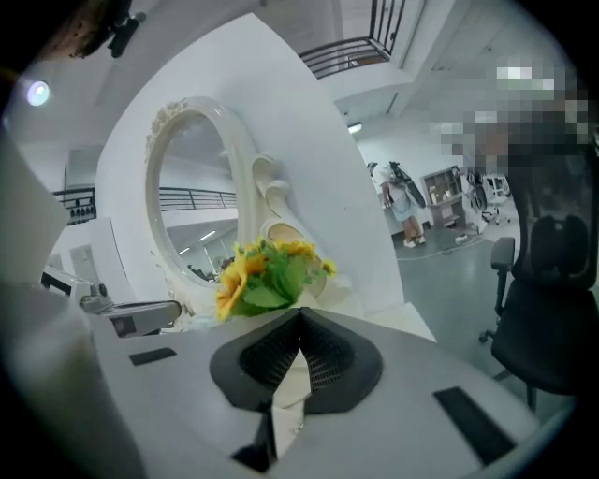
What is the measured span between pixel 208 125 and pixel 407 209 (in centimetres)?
263.8

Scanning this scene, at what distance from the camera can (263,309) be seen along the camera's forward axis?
159 millimetres

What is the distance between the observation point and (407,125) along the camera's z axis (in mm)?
2085

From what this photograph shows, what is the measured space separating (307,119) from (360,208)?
223 mm

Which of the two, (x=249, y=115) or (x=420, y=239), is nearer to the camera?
(x=249, y=115)

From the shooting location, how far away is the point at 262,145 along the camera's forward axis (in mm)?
273

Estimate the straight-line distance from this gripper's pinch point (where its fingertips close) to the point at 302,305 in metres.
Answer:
0.099

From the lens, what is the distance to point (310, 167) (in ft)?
0.885

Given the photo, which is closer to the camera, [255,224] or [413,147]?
[255,224]

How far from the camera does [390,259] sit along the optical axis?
0.277 meters

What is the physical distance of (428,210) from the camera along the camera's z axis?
2.205 m

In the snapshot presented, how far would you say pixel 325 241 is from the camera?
29.4 centimetres

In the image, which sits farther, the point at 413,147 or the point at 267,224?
the point at 413,147

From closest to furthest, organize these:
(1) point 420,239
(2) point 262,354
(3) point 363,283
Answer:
(2) point 262,354, (3) point 363,283, (1) point 420,239

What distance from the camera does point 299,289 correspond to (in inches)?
7.05

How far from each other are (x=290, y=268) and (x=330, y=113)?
12.70 inches

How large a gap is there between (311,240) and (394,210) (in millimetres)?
2405

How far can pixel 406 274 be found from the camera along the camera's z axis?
154.0 cm

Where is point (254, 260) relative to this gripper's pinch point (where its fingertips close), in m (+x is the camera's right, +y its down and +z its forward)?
(-0.058, -0.023, 0.085)

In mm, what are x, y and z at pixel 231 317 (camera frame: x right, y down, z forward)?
(-80, 91, 143)

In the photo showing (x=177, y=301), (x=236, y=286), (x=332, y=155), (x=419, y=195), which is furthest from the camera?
(x=419, y=195)

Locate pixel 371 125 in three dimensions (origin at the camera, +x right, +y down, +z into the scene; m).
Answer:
(1.463, -2.359, 2.290)

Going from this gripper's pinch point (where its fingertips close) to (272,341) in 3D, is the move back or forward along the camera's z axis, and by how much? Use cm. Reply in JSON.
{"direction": "back", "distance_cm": 3.9}

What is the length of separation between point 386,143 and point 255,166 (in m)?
3.312

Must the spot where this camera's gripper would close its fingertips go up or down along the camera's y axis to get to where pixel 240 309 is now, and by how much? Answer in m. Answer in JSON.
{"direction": "down", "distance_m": 0.029}

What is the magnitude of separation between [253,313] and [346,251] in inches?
8.46

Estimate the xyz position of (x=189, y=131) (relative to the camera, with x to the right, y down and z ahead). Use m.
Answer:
(-0.346, -0.336, 0.307)
